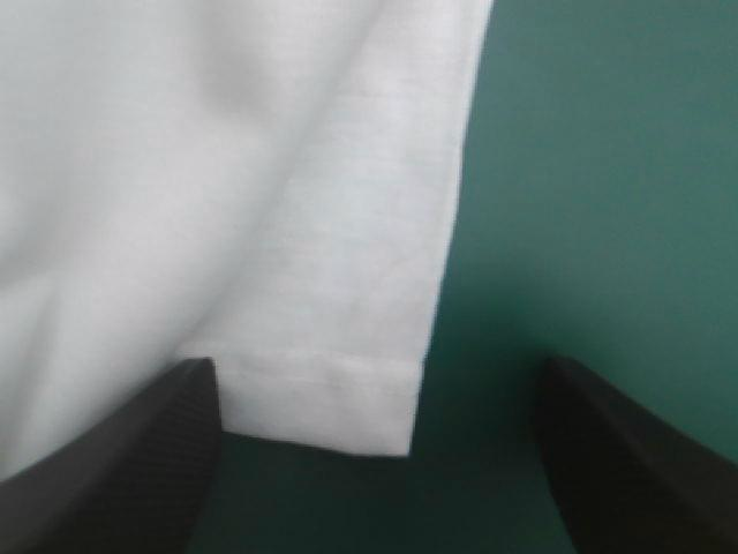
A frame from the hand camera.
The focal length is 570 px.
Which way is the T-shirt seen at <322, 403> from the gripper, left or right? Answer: Left, no doubt.
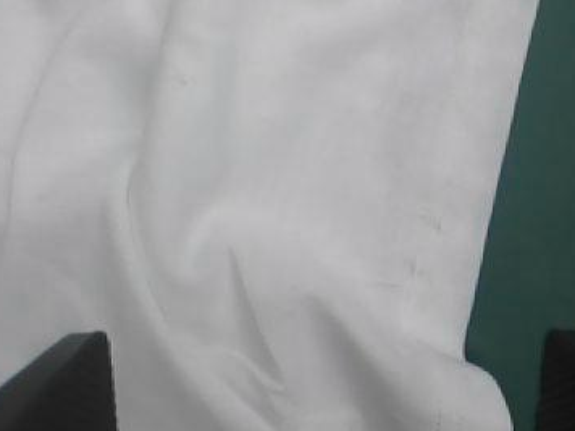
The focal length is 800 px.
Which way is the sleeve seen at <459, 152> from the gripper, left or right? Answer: Right, no doubt.
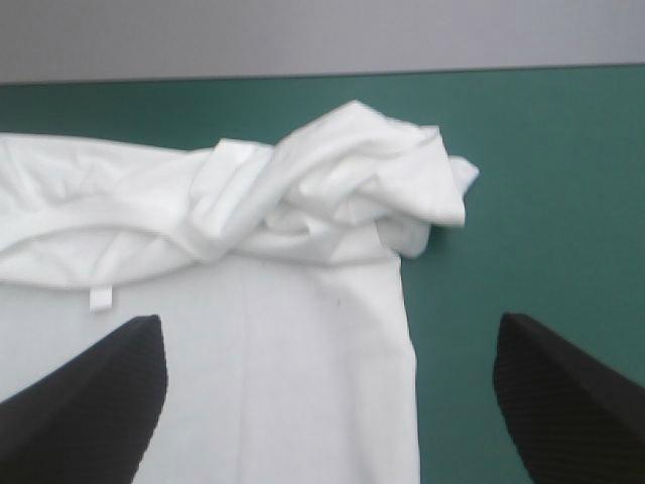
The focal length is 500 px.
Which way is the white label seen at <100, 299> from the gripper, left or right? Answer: Left, no doubt.
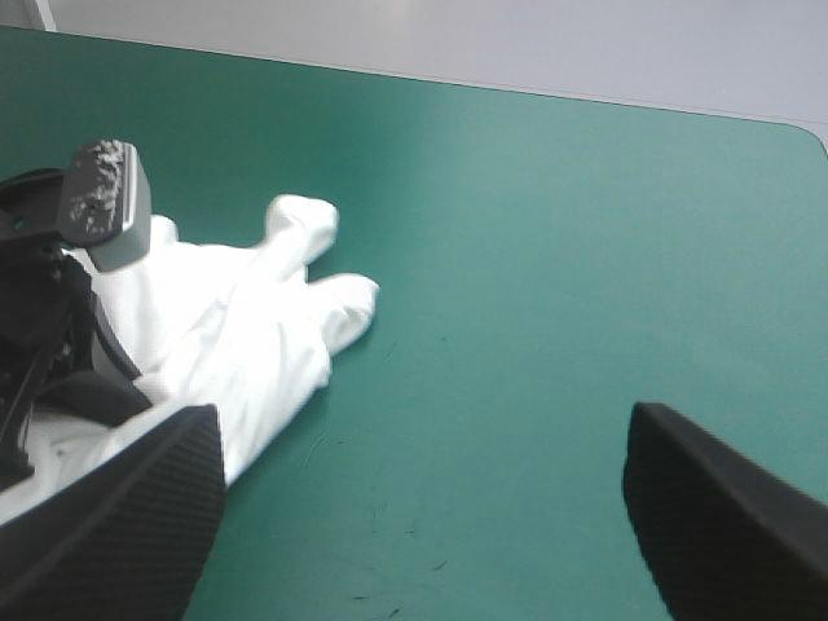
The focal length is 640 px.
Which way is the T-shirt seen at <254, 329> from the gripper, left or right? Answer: Left, no doubt.
